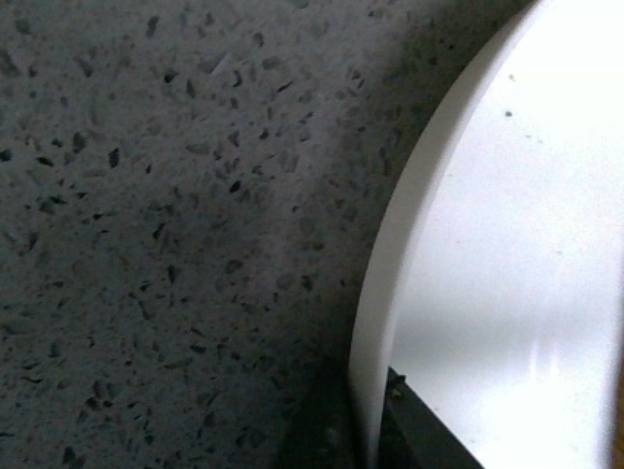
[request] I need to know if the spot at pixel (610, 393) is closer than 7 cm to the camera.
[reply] no
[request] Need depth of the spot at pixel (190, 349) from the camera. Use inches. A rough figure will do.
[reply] 4 in
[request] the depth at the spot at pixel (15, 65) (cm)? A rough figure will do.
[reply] 7 cm
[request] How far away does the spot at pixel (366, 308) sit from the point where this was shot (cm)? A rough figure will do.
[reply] 9 cm
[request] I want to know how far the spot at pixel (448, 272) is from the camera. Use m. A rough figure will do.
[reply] 0.11 m
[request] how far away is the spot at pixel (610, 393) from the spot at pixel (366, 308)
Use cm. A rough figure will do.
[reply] 8 cm
